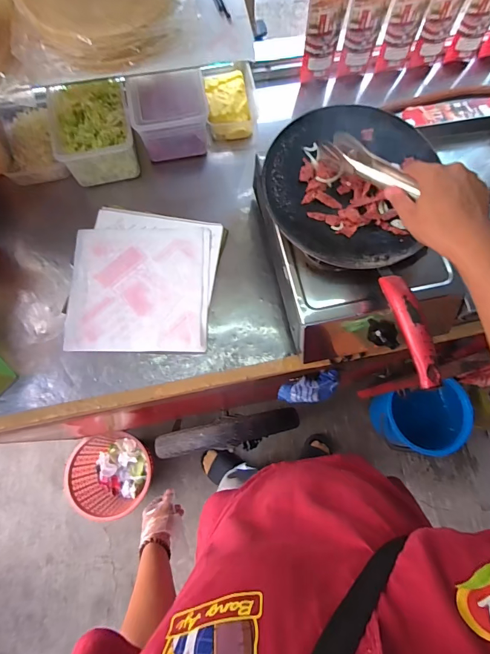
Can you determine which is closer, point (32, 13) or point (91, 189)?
point (32, 13)

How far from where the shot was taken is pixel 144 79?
0.722m

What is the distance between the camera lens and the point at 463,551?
0.263 meters

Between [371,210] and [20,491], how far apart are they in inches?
68.32

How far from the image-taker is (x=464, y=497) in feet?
4.730

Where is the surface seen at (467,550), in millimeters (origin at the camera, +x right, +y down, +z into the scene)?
(165, 166, 265)

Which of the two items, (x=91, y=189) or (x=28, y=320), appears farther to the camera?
(x=91, y=189)

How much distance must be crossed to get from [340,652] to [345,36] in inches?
38.97

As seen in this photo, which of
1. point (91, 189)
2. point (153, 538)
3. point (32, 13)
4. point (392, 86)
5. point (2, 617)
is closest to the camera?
point (32, 13)

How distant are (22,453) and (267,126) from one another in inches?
63.54

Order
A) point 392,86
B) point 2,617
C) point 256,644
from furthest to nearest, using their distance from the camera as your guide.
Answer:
point 2,617, point 392,86, point 256,644

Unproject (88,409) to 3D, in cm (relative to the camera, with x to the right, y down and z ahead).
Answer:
(-27.7, 14.6, 63.1)

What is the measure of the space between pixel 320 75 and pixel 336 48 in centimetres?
5.5

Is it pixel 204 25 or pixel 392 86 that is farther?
pixel 392 86

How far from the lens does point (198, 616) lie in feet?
0.884

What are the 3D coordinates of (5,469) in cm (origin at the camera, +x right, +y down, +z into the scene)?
(-103.9, 61.7, 154.2)

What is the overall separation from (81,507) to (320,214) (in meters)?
1.267

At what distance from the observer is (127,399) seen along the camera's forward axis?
632 mm

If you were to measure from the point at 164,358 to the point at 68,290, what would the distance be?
228 mm

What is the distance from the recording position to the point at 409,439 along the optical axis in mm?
1266

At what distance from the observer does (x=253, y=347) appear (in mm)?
661

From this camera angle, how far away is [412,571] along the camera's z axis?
25.6cm

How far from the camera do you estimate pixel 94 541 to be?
1.443 m
